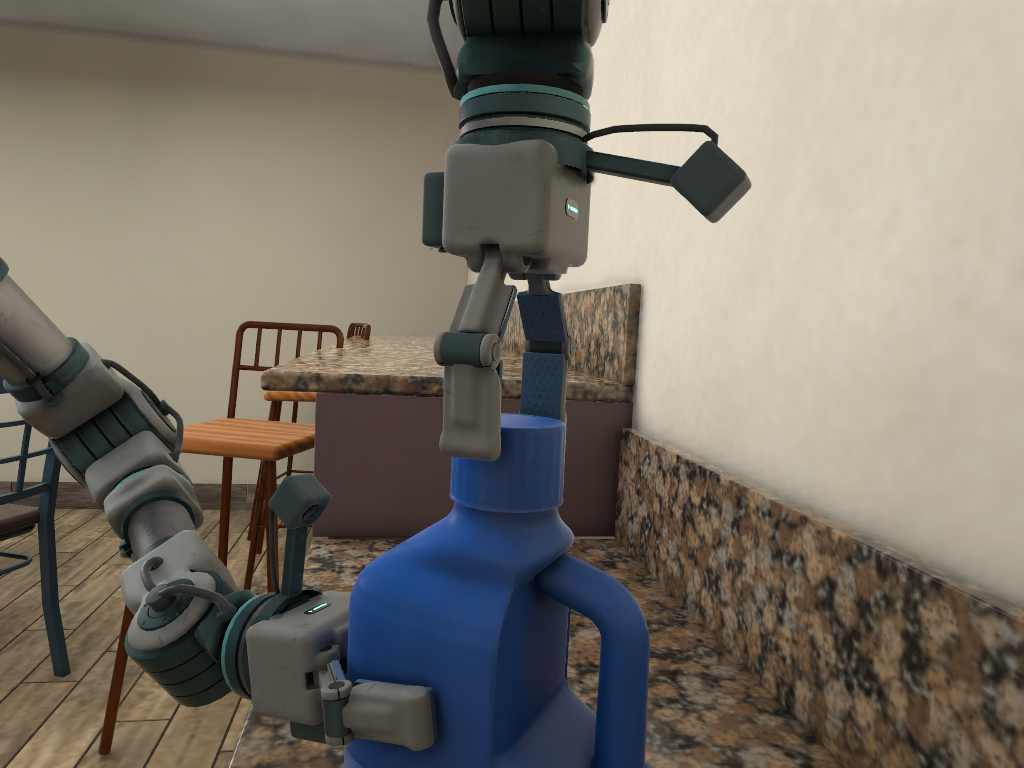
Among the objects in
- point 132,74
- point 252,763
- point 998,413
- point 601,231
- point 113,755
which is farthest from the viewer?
point 132,74

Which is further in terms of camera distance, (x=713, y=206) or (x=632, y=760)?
(x=632, y=760)

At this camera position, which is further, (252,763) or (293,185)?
(293,185)

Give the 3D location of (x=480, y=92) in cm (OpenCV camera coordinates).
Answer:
(-1.4, -13.1, 31.5)

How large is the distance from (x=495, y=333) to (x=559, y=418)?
0.102 metres

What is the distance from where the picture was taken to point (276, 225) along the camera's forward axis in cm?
364.5

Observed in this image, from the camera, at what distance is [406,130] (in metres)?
3.709

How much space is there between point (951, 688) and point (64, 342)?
0.741 m

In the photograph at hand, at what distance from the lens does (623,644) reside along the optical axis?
1.053ft

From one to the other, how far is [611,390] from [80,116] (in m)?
3.531

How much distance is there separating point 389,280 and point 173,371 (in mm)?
1210

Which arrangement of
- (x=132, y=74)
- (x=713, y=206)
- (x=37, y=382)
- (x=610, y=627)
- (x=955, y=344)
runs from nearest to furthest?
(x=713, y=206), (x=610, y=627), (x=955, y=344), (x=37, y=382), (x=132, y=74)

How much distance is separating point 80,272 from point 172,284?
17.13 inches

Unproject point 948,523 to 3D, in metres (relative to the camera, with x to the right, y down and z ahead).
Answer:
(0.303, 0.097, 0.485)

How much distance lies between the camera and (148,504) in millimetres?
584

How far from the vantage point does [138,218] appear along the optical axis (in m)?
3.534

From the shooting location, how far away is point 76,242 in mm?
3497

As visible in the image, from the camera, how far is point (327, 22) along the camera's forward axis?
318.0 centimetres

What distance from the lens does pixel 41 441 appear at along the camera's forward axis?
3.554m

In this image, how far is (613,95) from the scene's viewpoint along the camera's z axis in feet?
4.247

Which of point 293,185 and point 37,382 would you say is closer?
point 37,382

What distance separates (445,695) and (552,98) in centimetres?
27.5

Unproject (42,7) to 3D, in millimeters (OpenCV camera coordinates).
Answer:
(-2132, -1709, 3173)
